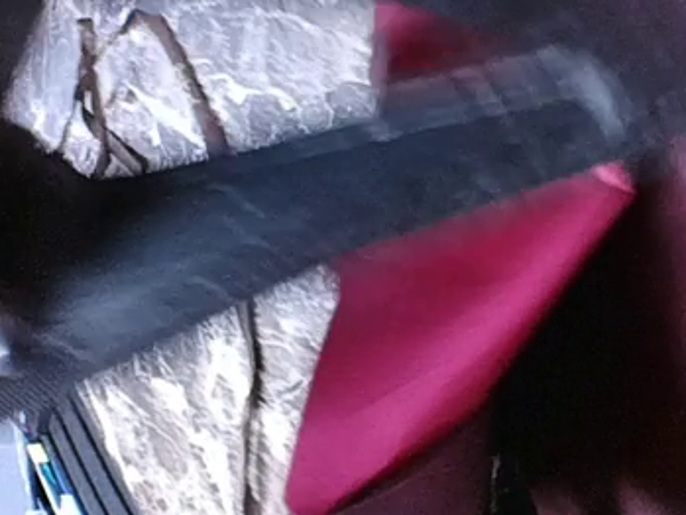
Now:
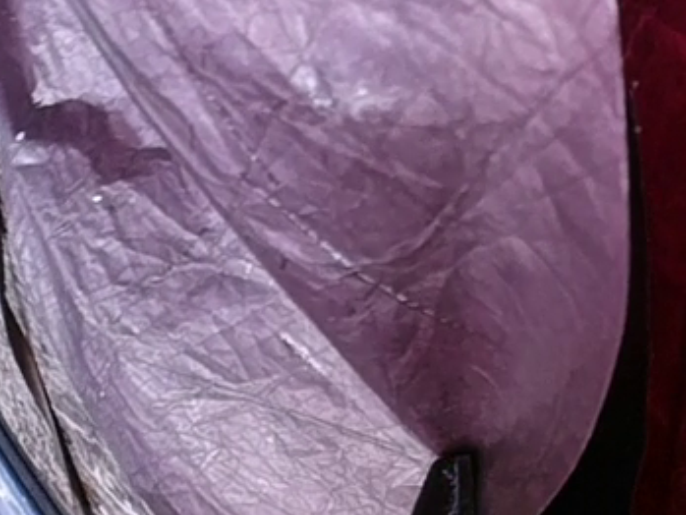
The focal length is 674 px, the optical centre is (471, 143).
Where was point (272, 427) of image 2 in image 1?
out of view
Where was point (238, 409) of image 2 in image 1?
out of view
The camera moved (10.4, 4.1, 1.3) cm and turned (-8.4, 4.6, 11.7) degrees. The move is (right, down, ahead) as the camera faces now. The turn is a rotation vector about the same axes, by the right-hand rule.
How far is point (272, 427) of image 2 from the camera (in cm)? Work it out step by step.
Match in image 1: out of view, so can't triangulate
Estimated depth ≈ 13.1 cm
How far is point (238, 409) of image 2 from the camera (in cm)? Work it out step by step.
Match in image 1: out of view, so can't triangulate
Estimated depth ≈ 13.6 cm
